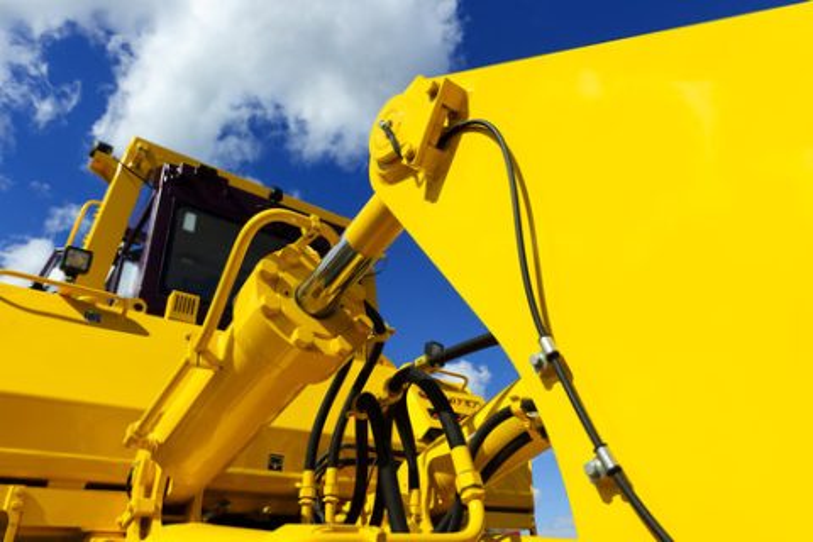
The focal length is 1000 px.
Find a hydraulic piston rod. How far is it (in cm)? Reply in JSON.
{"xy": [349, 258], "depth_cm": 350.0}
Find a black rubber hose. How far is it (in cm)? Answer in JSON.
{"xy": [356, 387], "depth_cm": 364.2}
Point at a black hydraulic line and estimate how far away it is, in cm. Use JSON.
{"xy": [442, 417], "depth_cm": 328.8}
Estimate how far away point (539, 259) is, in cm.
263.5
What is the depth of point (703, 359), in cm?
232.6
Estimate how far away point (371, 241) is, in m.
3.397
